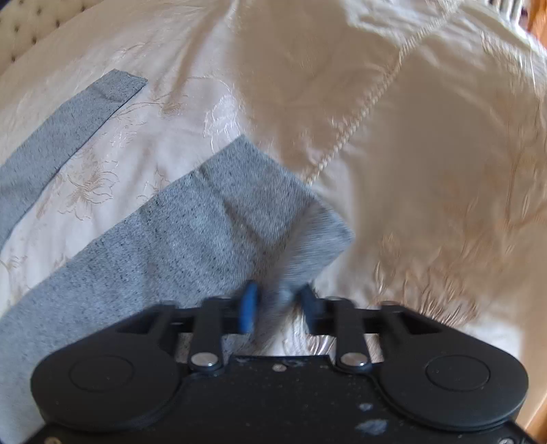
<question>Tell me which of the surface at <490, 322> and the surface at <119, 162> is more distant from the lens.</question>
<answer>surface at <119, 162></answer>
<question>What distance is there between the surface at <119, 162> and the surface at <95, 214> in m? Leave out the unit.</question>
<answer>0.051</answer>
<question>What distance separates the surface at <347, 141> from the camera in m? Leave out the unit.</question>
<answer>0.168</answer>
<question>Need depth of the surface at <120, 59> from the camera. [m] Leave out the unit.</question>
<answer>0.289</answer>
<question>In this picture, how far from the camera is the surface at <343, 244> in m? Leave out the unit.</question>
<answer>0.138</answer>
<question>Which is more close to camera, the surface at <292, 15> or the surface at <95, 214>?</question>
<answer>surface at <95, 214></answer>
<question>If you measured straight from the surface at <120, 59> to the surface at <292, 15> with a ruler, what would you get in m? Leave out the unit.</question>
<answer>0.293</answer>
